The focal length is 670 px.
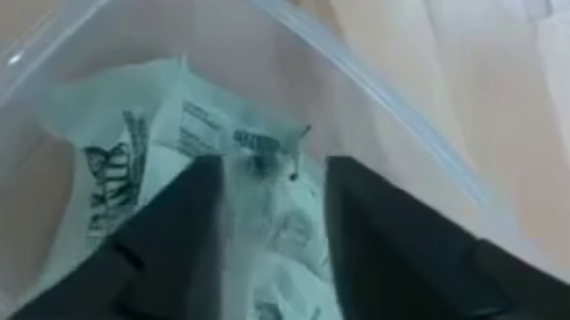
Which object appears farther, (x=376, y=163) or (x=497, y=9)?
(x=497, y=9)

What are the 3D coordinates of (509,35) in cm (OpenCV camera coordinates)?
(7.6, -4.3, 23.1)

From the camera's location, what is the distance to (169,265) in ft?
0.229

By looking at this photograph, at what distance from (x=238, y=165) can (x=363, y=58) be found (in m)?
0.064

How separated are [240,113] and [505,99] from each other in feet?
0.366

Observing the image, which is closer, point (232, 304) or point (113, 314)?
point (113, 314)

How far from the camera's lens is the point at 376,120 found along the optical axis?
204mm

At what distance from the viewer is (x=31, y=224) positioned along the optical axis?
153mm

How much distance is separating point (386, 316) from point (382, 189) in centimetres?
1.8

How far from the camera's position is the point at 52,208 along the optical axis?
0.155m

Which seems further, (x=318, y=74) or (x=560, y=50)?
(x=560, y=50)

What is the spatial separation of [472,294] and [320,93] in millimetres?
131

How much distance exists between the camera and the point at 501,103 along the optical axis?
229 mm

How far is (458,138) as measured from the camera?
0.719ft

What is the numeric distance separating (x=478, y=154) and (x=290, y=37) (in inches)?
3.04

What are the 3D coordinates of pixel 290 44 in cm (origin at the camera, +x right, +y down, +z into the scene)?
(0.1, -3.3, 18.9)

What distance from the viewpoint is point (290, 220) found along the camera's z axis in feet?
0.541

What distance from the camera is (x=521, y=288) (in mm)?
68

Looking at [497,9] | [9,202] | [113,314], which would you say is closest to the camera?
[113,314]

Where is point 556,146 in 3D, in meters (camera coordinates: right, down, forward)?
(0.094, -0.005, 0.241)

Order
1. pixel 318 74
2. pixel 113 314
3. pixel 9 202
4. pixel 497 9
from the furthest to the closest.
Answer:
1. pixel 497 9
2. pixel 318 74
3. pixel 9 202
4. pixel 113 314

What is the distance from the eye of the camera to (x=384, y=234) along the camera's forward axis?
0.264 feet

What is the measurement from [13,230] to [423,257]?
4.29 inches
